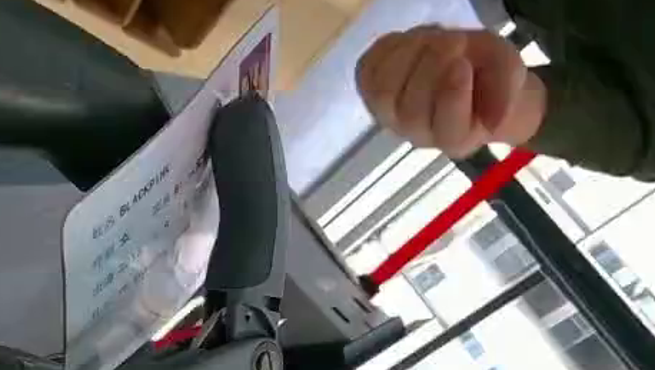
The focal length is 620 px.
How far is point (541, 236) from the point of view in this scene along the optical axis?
3.366 m

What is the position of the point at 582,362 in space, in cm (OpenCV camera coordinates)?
(130.7, 93.3, 342.1)

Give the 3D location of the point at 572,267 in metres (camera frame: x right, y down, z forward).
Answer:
(1.194, 0.421, 3.295)

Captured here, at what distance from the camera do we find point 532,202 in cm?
340.0

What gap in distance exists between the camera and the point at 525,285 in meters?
3.525

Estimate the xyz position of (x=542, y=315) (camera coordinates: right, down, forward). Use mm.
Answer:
(1131, 707, 3512)

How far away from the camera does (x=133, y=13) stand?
0.883 feet

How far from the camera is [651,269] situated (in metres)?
3.188

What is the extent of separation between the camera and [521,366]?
3.570 meters

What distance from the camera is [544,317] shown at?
3.506 metres

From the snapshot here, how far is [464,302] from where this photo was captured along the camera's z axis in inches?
145.07

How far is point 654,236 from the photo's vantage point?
10.491 feet
